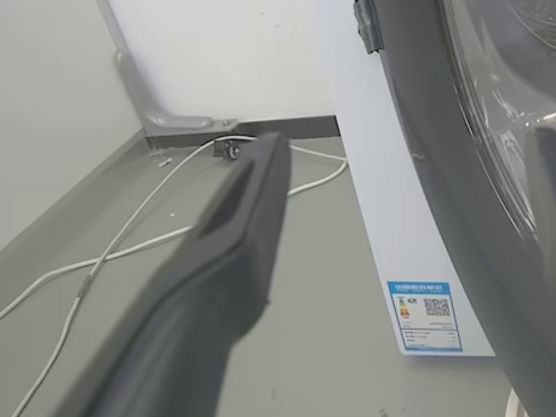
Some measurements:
Of pixel (x=327, y=249) and pixel (x=302, y=147), which is a longer way from the camera?
Answer:
pixel (x=302, y=147)
Next: pixel (x=309, y=192) or pixel (x=182, y=152), which is closer to the camera?
Answer:
pixel (x=309, y=192)
At what distance from the camera does pixel (x=96, y=315) appear? Roughly is fine.
Answer:
1.1 meters
In the actual world, pixel (x=302, y=147) is how far from pixel (x=327, y=249)? Roughly is fine.
Answer:
0.4 meters
Can you estimate how far pixel (x=194, y=63) is from pixel (x=309, y=192)? Roughly is fine.
Answer:
0.4 meters
For this image, determine the depth of pixel (x=194, y=63). Roughly is fine.
Answer:
1.3 meters
How much distance lies between pixel (x=182, y=152) and pixel (x=296, y=89), point to point? Roughly is fine.
Answer:
0.3 meters
